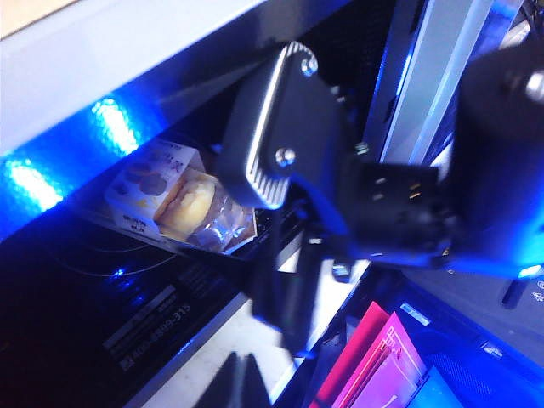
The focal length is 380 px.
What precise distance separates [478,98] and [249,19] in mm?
84

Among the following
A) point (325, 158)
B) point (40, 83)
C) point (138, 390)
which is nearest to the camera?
point (40, 83)

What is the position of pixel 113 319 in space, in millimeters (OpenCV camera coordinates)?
(-125, 86, 292)

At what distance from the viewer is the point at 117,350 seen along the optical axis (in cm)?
27.8

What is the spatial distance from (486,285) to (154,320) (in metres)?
0.520

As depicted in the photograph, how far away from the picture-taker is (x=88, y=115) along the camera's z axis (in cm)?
10.7

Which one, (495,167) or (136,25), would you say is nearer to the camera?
(136,25)

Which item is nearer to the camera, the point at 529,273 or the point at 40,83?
the point at 40,83

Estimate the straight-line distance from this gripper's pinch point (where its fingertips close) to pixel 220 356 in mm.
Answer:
227

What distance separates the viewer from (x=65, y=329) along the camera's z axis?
28.6 cm

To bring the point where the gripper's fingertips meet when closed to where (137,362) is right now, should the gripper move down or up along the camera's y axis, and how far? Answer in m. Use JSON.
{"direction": "down", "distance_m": 0.074}

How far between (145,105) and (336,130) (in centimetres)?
8.9

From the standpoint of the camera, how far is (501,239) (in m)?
0.173

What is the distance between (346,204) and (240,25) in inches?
4.05

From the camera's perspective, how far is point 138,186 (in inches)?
10.56

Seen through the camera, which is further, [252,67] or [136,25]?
[252,67]

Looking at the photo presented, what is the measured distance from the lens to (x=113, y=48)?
11.2 cm

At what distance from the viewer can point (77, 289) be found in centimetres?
30.4

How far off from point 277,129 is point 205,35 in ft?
0.129

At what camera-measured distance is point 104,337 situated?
0.929ft

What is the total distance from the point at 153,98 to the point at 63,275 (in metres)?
0.248

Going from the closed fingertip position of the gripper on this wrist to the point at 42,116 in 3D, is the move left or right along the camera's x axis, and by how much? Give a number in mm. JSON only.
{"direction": "left", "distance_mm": 50}

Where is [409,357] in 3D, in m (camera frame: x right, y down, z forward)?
(0.209, 0.246, 0.625)

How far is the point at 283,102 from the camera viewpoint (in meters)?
0.143

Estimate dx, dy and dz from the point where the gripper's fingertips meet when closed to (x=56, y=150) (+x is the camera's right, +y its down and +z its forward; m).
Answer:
(-0.052, -0.053, 0.011)

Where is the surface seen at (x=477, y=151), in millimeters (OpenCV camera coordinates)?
(75, -20, 146)

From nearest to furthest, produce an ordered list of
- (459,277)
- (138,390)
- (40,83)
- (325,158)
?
(40,83), (325,158), (138,390), (459,277)
